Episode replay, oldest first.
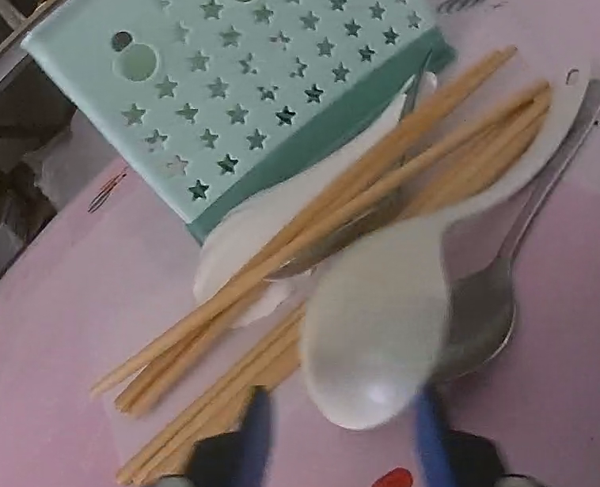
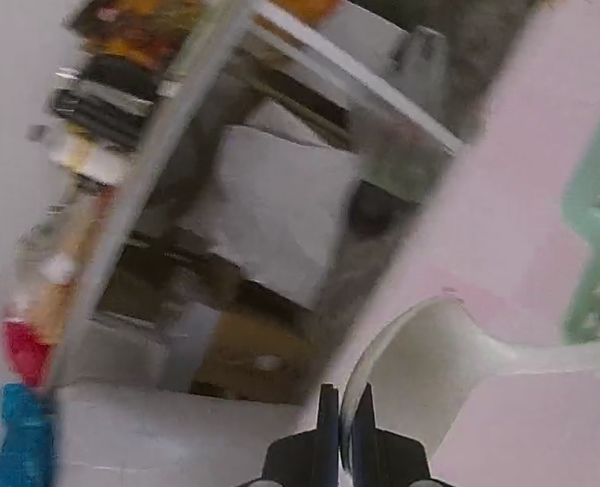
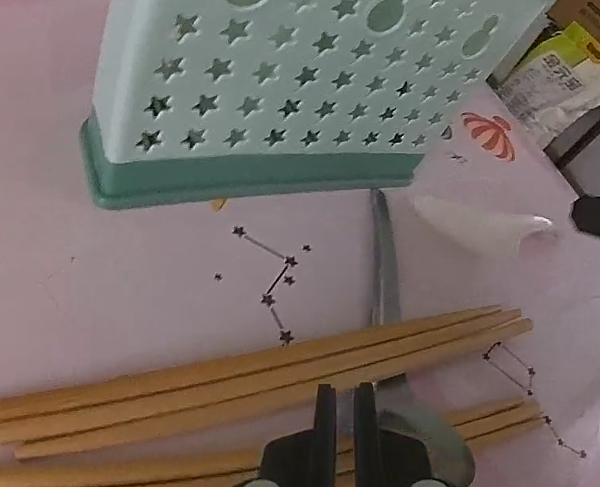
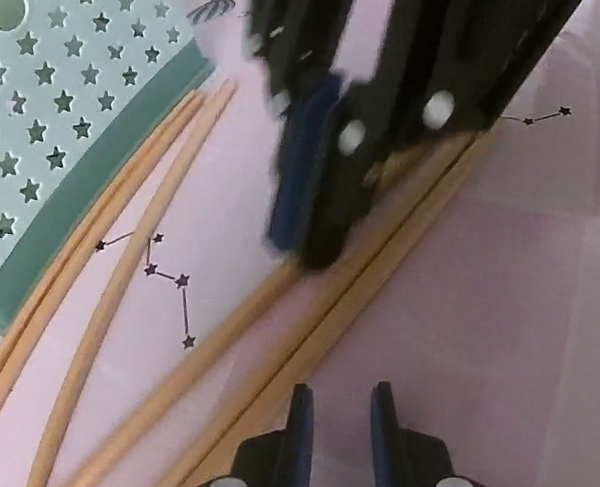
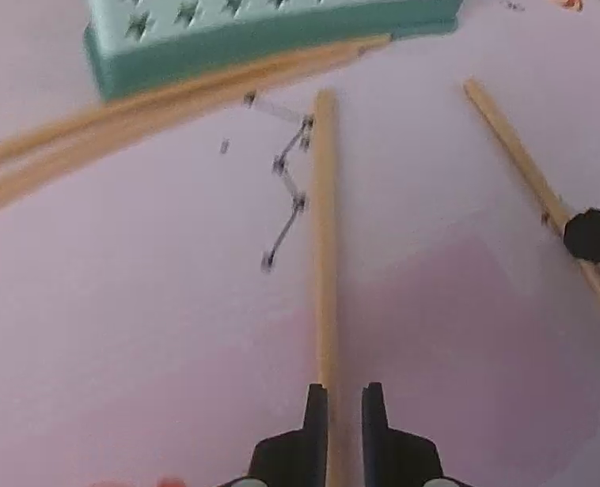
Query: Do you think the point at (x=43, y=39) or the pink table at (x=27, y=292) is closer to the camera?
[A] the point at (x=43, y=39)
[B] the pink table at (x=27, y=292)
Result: [B]
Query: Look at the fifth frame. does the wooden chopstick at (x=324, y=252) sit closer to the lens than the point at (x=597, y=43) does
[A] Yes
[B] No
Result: [A]
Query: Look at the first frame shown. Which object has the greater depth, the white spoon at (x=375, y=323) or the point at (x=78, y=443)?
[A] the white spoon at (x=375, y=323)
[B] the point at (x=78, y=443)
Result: [B]
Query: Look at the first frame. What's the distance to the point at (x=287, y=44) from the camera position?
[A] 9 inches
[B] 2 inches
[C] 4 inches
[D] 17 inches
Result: [A]
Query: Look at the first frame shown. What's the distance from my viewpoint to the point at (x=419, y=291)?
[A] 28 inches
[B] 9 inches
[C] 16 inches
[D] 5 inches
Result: [D]
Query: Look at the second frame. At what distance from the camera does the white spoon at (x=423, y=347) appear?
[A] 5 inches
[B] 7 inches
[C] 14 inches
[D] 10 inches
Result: [A]
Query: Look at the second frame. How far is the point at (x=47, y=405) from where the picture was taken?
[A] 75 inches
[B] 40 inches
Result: [B]
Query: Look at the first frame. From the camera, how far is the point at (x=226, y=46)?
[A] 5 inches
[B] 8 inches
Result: [B]
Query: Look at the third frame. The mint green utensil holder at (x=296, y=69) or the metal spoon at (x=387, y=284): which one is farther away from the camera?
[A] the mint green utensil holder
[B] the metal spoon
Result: [B]
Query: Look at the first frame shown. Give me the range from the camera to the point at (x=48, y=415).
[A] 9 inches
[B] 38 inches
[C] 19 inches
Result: [A]
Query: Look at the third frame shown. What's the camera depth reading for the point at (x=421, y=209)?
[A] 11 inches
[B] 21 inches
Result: [A]
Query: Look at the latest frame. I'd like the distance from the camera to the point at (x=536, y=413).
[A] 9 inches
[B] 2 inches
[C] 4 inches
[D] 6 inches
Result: [D]
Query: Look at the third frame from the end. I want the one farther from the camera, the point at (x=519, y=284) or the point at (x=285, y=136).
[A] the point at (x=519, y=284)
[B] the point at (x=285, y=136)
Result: [A]
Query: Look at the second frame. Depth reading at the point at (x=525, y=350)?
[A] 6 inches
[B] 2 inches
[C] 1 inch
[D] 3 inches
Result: [A]
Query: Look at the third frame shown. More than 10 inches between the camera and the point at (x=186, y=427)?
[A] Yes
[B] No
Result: [B]
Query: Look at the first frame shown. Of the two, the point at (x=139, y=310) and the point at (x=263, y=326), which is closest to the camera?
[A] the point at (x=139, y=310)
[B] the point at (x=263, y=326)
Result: [B]
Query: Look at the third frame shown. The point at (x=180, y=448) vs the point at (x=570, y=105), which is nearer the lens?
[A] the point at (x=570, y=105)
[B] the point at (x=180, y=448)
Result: [B]
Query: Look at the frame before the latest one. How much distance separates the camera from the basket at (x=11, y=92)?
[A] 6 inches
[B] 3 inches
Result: [A]
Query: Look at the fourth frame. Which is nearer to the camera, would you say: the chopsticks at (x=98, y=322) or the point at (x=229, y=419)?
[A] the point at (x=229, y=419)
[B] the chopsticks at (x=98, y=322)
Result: [A]
